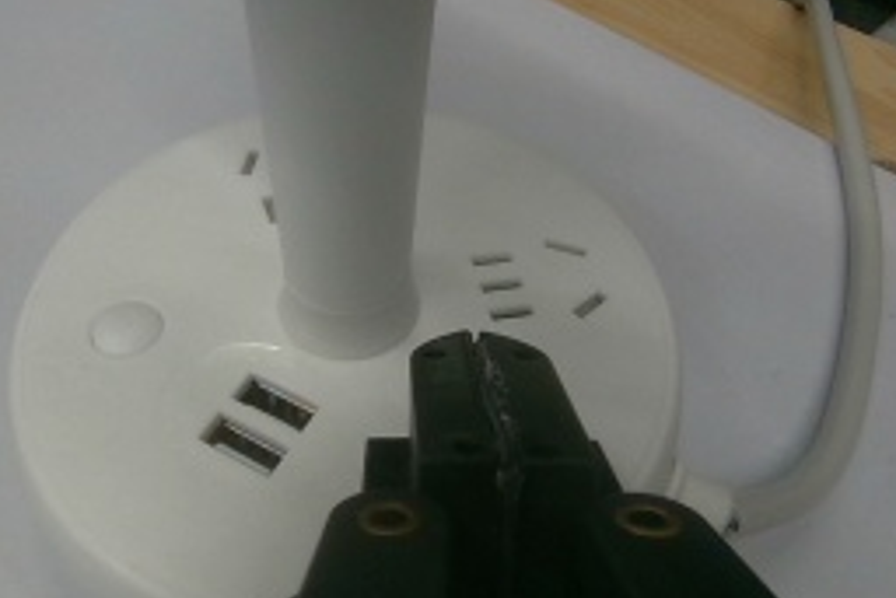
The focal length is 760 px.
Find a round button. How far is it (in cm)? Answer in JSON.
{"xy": [127, 326], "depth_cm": 13.1}
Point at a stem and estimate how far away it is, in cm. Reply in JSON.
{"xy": [341, 113], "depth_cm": 9.2}
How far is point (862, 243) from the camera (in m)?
0.185
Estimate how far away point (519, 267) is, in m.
0.141
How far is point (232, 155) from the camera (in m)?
0.156
